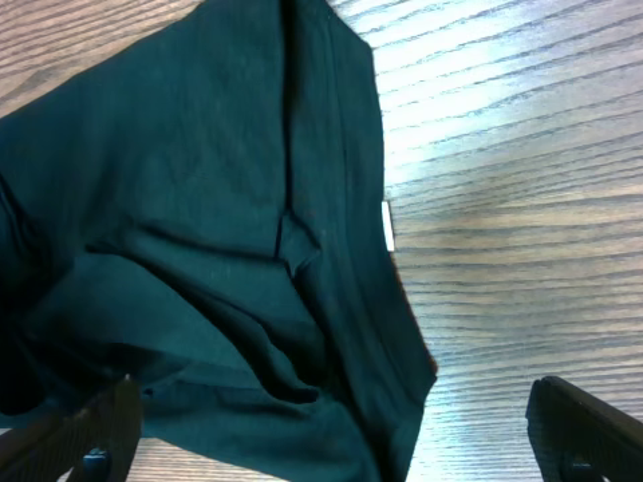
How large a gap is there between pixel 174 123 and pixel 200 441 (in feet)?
0.594

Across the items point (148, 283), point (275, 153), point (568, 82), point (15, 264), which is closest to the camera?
point (568, 82)

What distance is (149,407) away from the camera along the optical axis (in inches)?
10.18

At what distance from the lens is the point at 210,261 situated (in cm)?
24.1

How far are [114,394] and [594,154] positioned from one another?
208 millimetres

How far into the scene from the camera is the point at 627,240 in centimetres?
19.6

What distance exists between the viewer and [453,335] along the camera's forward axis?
0.227 metres

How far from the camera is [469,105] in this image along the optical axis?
202 mm

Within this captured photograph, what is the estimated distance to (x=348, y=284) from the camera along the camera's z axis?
0.233 m

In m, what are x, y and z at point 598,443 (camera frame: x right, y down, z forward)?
(0.046, 0.034, 0.070)

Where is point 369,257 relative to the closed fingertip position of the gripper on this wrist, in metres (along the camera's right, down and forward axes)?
(0.023, -0.026, 0.134)

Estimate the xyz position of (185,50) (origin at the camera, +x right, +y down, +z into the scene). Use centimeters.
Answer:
(-7.1, -10.0, 22.9)

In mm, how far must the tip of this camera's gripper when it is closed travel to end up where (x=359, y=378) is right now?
152

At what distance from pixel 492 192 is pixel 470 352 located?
0.279 feet

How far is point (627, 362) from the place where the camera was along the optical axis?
0.680 ft

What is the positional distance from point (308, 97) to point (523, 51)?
0.334 ft

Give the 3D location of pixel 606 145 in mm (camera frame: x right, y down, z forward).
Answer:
(128, -43, 191)

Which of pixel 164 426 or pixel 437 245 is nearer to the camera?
pixel 437 245

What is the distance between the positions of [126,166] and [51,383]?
145 mm

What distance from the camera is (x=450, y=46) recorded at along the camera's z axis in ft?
0.653

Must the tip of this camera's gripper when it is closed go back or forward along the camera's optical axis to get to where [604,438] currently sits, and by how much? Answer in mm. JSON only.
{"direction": "back", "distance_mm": 27}

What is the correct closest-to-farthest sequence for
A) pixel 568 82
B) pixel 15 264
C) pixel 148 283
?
pixel 568 82, pixel 148 283, pixel 15 264

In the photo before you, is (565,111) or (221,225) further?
(221,225)

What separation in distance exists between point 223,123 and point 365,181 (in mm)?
81

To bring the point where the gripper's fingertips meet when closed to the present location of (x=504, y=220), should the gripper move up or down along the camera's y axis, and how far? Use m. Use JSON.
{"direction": "up", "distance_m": 0.045}

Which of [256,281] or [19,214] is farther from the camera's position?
[19,214]

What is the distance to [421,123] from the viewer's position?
0.688ft
